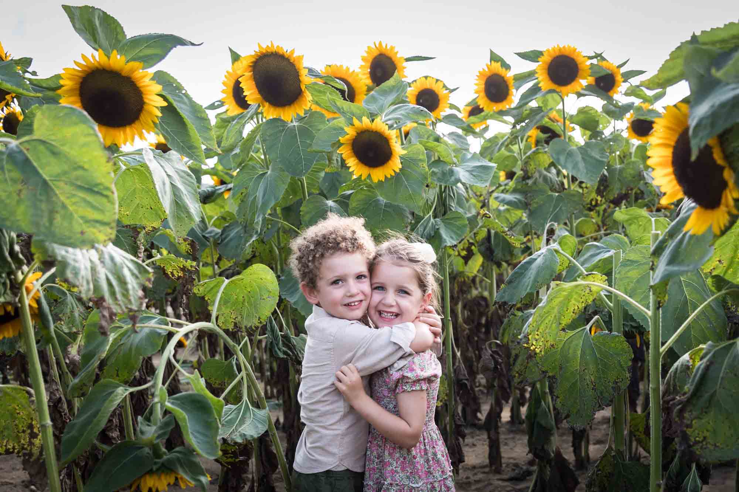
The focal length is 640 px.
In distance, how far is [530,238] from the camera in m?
3.33

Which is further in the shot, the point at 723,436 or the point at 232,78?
the point at 232,78

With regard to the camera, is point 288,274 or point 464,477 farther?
point 464,477

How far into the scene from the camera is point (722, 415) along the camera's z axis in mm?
1166

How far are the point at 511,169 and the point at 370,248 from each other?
76.6 inches

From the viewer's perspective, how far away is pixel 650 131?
3465 mm

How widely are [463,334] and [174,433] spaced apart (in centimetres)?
141

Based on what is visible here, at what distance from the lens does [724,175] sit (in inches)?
34.3

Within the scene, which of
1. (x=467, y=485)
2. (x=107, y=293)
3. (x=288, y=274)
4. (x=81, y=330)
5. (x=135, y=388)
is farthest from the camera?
(x=467, y=485)

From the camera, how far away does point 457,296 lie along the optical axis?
3109 millimetres

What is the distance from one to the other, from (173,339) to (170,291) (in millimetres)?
1543

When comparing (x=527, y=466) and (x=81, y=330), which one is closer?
(x=81, y=330)

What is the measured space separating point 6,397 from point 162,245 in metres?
1.45

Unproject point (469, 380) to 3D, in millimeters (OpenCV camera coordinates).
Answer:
(439, 595, 2822)

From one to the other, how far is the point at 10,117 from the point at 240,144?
76 cm

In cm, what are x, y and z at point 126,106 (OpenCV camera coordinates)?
(-58, -33, 153)

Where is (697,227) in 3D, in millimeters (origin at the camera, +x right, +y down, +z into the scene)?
(480, -28, 936)

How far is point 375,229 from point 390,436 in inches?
31.1

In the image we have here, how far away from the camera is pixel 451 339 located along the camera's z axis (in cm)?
253

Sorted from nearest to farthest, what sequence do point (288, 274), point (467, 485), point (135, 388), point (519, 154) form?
point (135, 388) < point (288, 274) < point (467, 485) < point (519, 154)

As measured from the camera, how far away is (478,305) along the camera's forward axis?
328cm

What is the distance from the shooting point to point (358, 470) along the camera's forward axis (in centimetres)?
168

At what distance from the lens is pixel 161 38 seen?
4.87 ft
